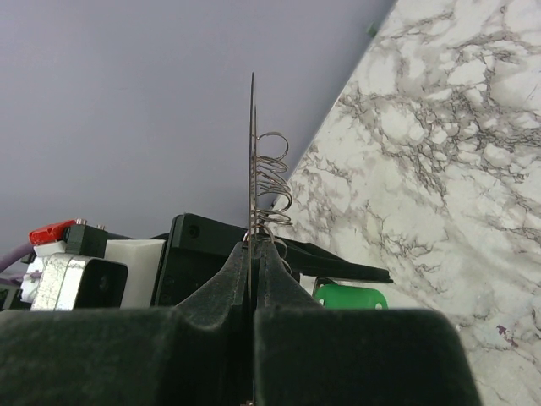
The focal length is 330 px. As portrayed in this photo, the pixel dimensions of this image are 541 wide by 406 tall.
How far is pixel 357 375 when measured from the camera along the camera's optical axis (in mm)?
29

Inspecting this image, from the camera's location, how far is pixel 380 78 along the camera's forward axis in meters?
0.63

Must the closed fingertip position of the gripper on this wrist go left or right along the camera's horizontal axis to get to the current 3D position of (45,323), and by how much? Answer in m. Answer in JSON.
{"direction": "left", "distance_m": 0.017}

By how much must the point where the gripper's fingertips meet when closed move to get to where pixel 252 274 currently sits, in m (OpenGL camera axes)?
(-0.001, -0.002, 0.047)

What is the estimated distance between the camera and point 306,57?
0.72 metres

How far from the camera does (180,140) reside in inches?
28.42

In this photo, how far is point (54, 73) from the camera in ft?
1.93

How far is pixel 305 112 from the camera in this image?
78.2 centimetres

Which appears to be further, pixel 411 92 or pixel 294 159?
pixel 294 159

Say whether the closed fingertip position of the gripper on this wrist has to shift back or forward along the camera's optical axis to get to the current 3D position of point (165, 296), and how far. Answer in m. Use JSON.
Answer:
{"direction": "forward", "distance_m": 0.042}

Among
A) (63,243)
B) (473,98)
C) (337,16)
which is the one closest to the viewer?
(63,243)

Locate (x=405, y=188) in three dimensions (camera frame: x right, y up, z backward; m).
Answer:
(0.202, 0.026, -0.504)

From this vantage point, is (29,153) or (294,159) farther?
(294,159)

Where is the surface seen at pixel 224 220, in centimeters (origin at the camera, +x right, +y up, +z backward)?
(-12.5, -3.8, -85.4)

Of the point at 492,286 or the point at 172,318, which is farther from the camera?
the point at 492,286

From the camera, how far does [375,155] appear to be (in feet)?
1.89

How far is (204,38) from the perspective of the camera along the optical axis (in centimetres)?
64.1

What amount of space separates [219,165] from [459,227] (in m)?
0.53

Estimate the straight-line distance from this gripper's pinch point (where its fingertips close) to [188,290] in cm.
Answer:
7.4

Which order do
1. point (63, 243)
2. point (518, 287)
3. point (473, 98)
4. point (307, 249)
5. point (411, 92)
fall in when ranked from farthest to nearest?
point (411, 92) → point (473, 98) → point (518, 287) → point (307, 249) → point (63, 243)

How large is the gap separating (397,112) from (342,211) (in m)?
0.20

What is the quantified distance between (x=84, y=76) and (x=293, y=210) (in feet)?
1.59

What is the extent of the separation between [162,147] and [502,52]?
0.62m

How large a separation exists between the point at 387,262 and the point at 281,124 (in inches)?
16.71

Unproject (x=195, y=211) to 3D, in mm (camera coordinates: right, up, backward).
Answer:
(-190, -16, -816)

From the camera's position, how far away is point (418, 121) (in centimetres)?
52.2

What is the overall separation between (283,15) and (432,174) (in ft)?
1.45
